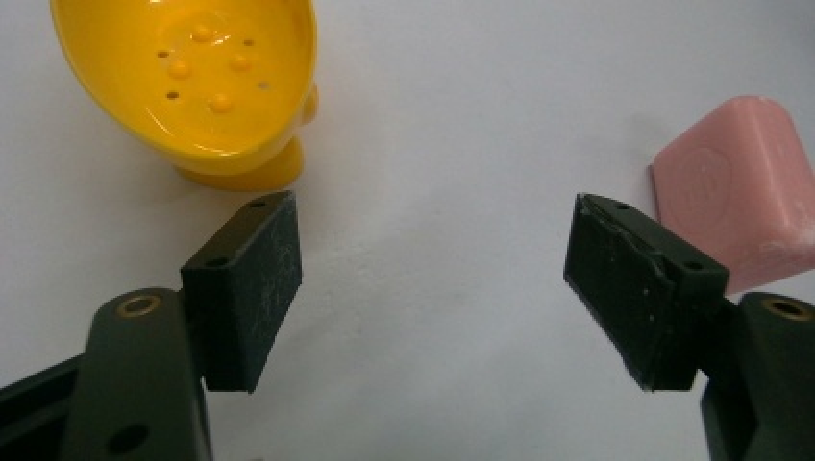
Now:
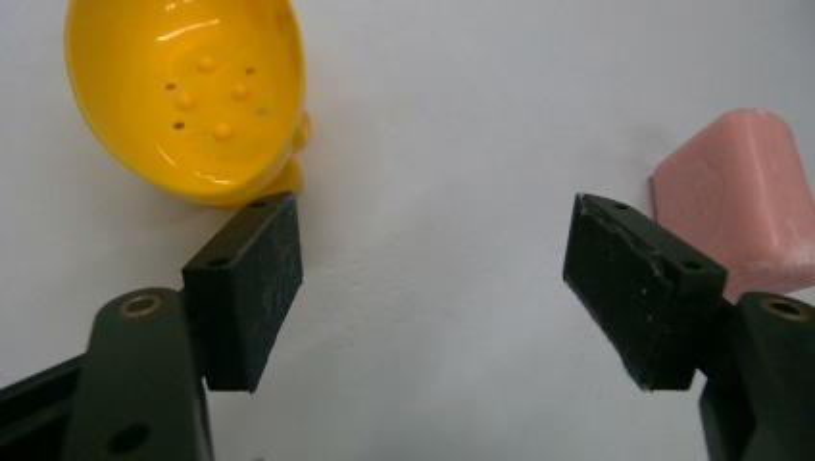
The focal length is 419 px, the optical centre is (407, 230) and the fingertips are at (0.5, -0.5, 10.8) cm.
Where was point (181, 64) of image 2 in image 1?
[174, 31]
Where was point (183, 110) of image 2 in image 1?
[177, 79]
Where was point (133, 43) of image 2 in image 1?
[124, 2]
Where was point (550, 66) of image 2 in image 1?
[549, 57]
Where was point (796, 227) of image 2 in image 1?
[805, 208]
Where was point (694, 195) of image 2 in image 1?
[699, 180]
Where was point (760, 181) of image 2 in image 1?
[767, 164]
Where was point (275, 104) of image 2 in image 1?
[278, 77]
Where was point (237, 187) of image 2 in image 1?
[238, 158]
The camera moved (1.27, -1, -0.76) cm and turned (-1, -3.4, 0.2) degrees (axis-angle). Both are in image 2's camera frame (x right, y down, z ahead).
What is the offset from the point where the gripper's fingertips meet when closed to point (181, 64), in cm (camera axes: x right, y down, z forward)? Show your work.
Match in image 1: (174, 31)
Lens distortion: small
Corrected for the turn = (174, 31) rotated by (1, 3.4, -0.2) degrees = (203, 29)
Parallax in y = 29 - 64 = -35 px
Pixels from centre = 29 - 230 = -201 px
Depth = (focal length * move down - pixels from centre * move ahead) / parallax = (419 * (-1) - (-201) * (-0.76)) / (-35) = (-419 - 152.76) / (-35) = -571.76 / (-35) = 16.3 cm
Right of the camera: about -8.9 cm
Down from the camera: about -6.6 cm
Offset = (right, down, depth) - fingertips = (-8.9, -6.6, 16.3) - (0.5, -0.5, 10.8) = (-9.4, -6.1, 5.5) cm
Would closing now pinch that exact spot? no
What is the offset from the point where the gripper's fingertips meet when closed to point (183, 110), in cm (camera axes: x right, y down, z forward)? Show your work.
Match in image 1: (177, 79)
Lens distortion: small
Corrected for the turn = (177, 79) rotated by (1, 3.4, -0.2) degrees = (207, 76)
Parallax in y = 76 - 110 = -34 px
Pixels from centre = 76 - 230 = -154 px
Depth = (focal length * move down - pixels from centre * move ahead) / parallax = (419 * (-1) - (-154) * (-0.76)) / (-34) = (-419 - 117.04) / (-34) = -536.04 / (-34) = 15.8 cm
Right of the camera = (x - centre x) * depth / focal length = (183 - 407) * 15.8 / 419 = -8.4 cm
Down from the camera = (y - centre y) * depth / focal length = (110 - 230) * 15.8 / 419 = -4.5 cm
Offset = (right, down, depth) - fingertips = (-8.4, -4.5, 15.8) - (0.5, -0.5, 10.8) = (-8.9, -4.0, 5.0) cm
Would closing now pinch that exact spot? no
